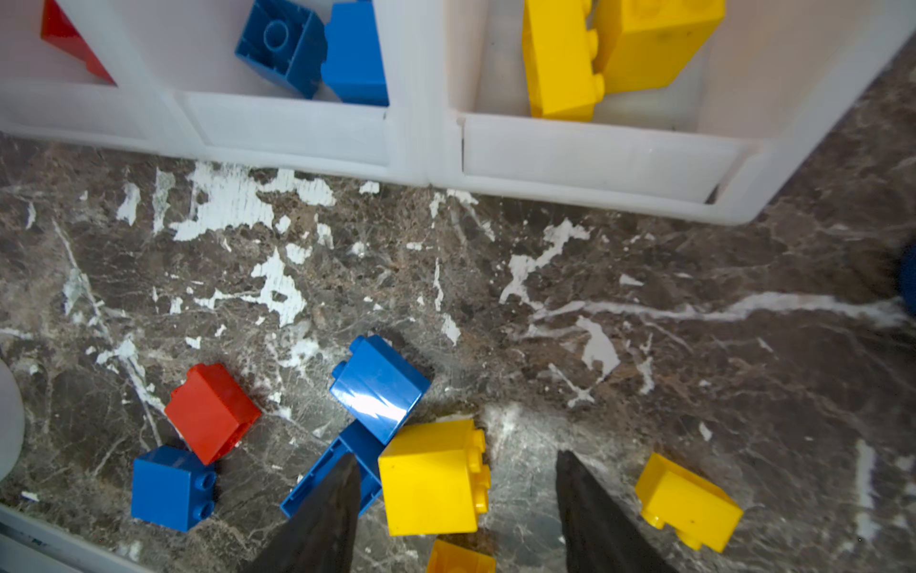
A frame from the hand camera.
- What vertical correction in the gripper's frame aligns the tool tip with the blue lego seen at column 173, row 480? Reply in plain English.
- The gripper's vertical error to the blue lego seen at column 173, row 480, expressed in its own frame, is 81 millimeters down.
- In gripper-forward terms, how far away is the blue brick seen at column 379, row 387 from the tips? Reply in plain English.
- The forward distance from the fingertips along the gripper's pointing direction to the blue brick seen at column 379, row 387 is 56 millimeters.
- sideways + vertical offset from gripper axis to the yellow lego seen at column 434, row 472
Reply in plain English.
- Aligning the claw with the yellow lego seen at column 434, row 472 in the gripper's frame takes 8 millimeters to the left and 38 millimeters down.
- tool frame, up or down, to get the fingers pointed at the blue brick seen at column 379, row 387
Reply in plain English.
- In gripper coordinates, pointing straight at the blue brick seen at column 379, row 387 requires the gripper to move down.
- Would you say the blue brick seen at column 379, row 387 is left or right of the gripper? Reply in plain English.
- Relative to the end effector, the blue brick seen at column 379, row 387 falls on the left.
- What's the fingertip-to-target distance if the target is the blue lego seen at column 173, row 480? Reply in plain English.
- Straight-line range from the fingertips to the blue lego seen at column 173, row 480: 182 millimeters.
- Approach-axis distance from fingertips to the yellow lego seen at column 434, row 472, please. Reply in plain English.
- Ignoring sideways offset, the yellow lego seen at column 434, row 472 is ahead of the fingertips along the gripper's pointing direction by 26 millimeters.
